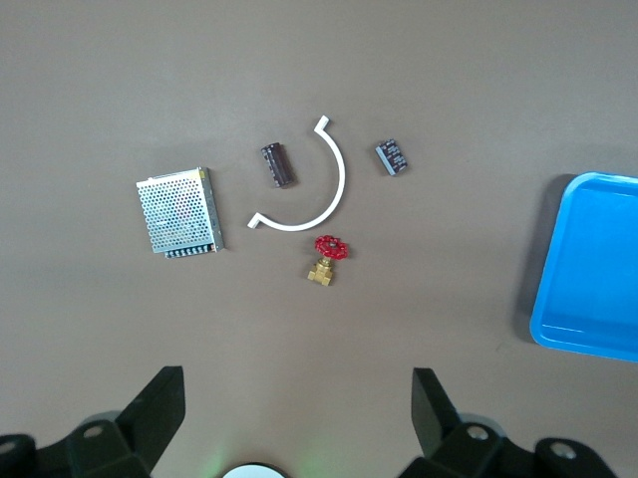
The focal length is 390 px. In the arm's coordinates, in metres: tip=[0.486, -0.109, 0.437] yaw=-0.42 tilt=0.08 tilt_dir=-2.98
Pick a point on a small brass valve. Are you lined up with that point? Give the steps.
Small brass valve: pixel (326, 259)
Going straight down, the gripper lands at: (334, 248)
Gap right in the picture ≈ -0.013 m
Gap up in the picture ≈ -0.019 m
Picture right, in the arm's axes = (cos(yaw), sin(yaw)) = (cos(-0.42), sin(-0.42)) = (0.913, -0.408)
Picture up, in the arm's axes = (-sin(yaw), cos(yaw)) = (0.408, 0.913)
Move = gap right × picture right + gap up × picture up = -0.013 × (0.913, -0.408) + (-0.019) × (0.408, 0.913) = (-0.020, -0.012) m
New position = tip + move = (0.486, -0.109) + (-0.020, -0.012) = (0.466, -0.121) m
Distance to move = √((-0.020)² + (-0.012)²) = 0.023 m
Lined up (within 0.02 m)? 0.023 ≥ 0.02, so no
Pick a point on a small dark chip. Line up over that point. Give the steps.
Small dark chip: pixel (391, 155)
Going straight down, the gripper lands at: (334, 248)
Gap right in the picture ≈ 0.083 m
Gap up in the picture ≈ 0.132 m
Picture right, in the arm's axes = (cos(yaw), sin(yaw)) = (cos(-0.42), sin(-0.42)) = (0.913, -0.408)
Picture up, in the arm's axes = (-sin(yaw), cos(yaw)) = (0.408, 0.913)
Move = gap right × picture right + gap up × picture up = 0.083 × (0.913, -0.408) + 0.132 × (0.408, 0.913) = (0.130, 0.087) m
New position = tip + move = (0.486, -0.109) + (0.130, 0.087) = (0.616, -0.022) m
Distance to move = √(0.130² + 0.087²) = 0.156 m
Lined up before the move (within 0.02 m)? 0.156 ≥ 0.02, so no
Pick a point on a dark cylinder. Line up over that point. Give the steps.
Dark cylinder: pixel (277, 164)
Going straight down, the gripper lands at: (334, 248)
Gap right in the picture ≈ -0.081 m
Gap up in the picture ≈ 0.124 m
Picture right, in the arm's axes = (cos(yaw), sin(yaw)) = (cos(-0.42), sin(-0.42)) = (0.913, -0.408)
Picture up, in the arm's axes = (-sin(yaw), cos(yaw)) = (0.408, 0.913)
Move = gap right × picture right + gap up × picture up = -0.081 × (0.913, -0.408) + 0.124 × (0.408, 0.913) = (-0.023, 0.146) m
New position = tip + move = (0.486, -0.109) + (-0.023, 0.146) = (0.463, 0.037) m
Distance to move = √((-0.023)² + 0.146²) = 0.148 m
Lined up before the move (within 0.02 m)? 0.148 ≥ 0.02, so no
